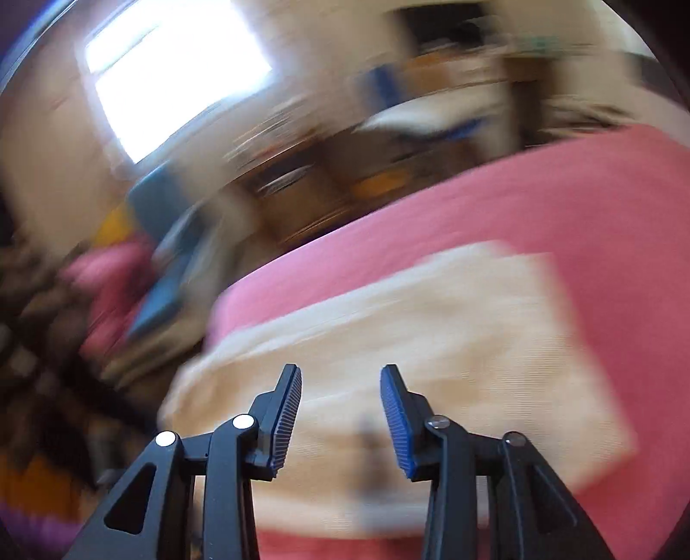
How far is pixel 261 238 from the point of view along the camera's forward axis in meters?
1.29

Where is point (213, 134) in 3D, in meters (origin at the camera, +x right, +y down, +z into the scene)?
(-0.798, -1.047, 1.322)

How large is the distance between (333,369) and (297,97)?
1.42 meters

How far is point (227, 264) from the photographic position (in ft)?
5.36

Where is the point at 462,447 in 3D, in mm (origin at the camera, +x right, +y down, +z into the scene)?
(36, 43, 61)

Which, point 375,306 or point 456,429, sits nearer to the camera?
point 456,429

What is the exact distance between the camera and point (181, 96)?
3.624 feet

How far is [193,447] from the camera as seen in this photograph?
0.216 feet

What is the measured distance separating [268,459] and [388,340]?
17.5 centimetres

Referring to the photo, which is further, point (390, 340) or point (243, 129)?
point (243, 129)

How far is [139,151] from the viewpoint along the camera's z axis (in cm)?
124.1

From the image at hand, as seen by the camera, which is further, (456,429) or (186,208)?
(186,208)

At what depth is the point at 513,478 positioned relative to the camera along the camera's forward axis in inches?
1.80

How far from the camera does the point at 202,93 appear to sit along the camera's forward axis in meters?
1.14

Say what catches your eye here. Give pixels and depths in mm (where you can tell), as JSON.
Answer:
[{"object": "sweater", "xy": [453, 345], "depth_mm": 193}, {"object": "pink cover", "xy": [582, 207]}]

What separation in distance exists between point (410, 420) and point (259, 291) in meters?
0.42

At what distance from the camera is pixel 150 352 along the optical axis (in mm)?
1067

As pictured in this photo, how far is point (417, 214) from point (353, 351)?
30.5 centimetres
